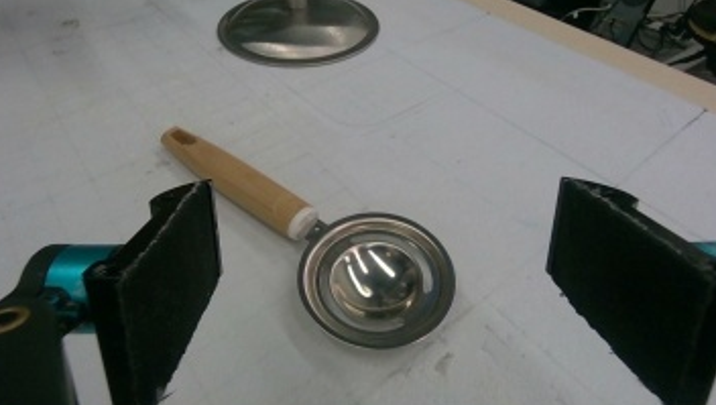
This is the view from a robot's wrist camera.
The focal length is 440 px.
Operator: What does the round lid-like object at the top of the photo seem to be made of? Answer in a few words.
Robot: Shiny metal
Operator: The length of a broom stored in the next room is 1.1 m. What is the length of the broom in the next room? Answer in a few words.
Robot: 1.1 m
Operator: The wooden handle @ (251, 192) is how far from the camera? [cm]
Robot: Roughly 22.9 cm from the viewpoint.
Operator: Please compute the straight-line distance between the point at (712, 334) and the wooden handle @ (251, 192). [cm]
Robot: Looks like 19.6 cm.
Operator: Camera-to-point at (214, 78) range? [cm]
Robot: Looks like 33.5 cm.
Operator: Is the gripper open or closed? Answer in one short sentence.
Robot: The gripper is open.
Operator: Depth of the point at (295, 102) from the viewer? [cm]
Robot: Somewhere near 31.4 cm.
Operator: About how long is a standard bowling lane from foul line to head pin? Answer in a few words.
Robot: About 60 feet (18.3 metres)
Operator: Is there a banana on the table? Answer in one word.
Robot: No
